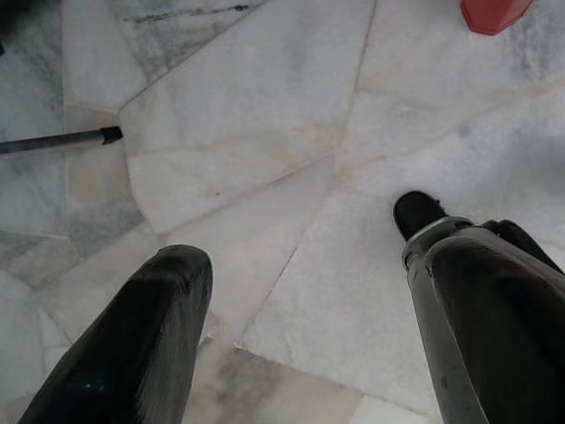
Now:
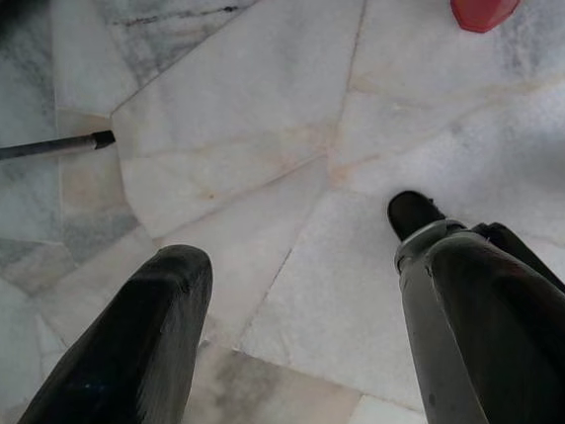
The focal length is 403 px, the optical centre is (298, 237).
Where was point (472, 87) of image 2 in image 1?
[480, 89]
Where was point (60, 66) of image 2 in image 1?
[70, 61]
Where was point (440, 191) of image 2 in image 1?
[446, 192]
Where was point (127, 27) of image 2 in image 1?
[138, 23]
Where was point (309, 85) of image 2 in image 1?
[317, 84]
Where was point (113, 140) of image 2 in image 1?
[120, 136]
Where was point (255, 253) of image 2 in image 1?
[260, 251]
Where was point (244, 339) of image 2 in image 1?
[247, 336]
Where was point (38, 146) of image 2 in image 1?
[46, 140]
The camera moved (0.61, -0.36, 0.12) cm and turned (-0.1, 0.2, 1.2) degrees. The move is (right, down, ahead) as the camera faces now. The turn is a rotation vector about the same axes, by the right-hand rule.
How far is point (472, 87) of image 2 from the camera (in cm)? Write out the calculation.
Same point in image 1: (480, 89)
Lens distortion: small
With the camera's turn undone = (480, 89) rotated by (0.1, -0.2, -1.2) degrees = (475, 85)
Disparity in x = 475 − 472 = 3 px, too small to triangulate
Depth by eye ≈ 55.4 cm
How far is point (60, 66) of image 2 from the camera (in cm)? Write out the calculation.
Same point in image 1: (70, 61)
Lens distortion: small
With the camera's turn undone = (70, 61) rotated by (0.1, -0.2, -1.2) degrees = (64, 65)
Disparity in x = 64 − 60 = 4 px, too small to triangulate
Depth by eye ≈ 68.1 cm
